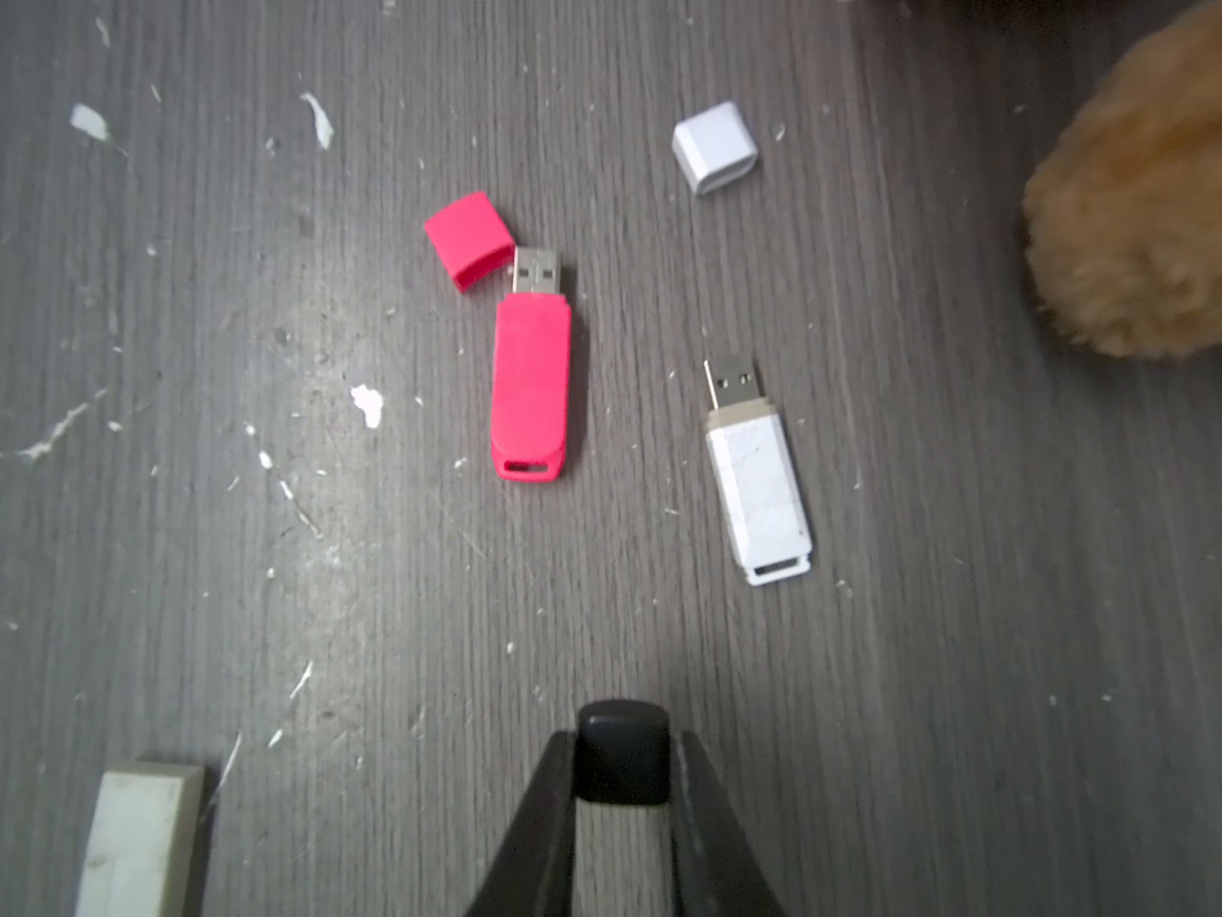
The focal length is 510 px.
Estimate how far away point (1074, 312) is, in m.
0.105
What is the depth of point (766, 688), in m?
0.127
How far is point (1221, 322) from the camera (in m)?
0.089
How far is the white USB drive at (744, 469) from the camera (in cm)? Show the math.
True span ≈ 1.9 cm
Edge pixels: (715, 477), (790, 458)
Apparent span = √((790 − 715)² + (477 − 458)²) = 77 px
Depth = focal length × true span ÷ apparent span = 510 × 1.9 ÷ 77 = 12.6 cm
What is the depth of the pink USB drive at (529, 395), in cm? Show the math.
True span ≈ 5.5 cm
Edge pixels: (526, 481), (536, 248)
Apparent span = √((536 − 526)² + (481 − 248)²) = 233 px
Depth = focal length × true span ÷ apparent span = 510 × 5.5 ÷ 233 = 12.0 cm
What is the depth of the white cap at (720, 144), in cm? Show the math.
True span ≈ 2.0 cm
Edge pixels: (679, 164), (748, 132)
Apparent span = √((748 − 679)² + (164 − 132)²) = 76 px
Depth = focal length × true span ÷ apparent span = 510 × 2.0 ÷ 76 = 13.4 cm
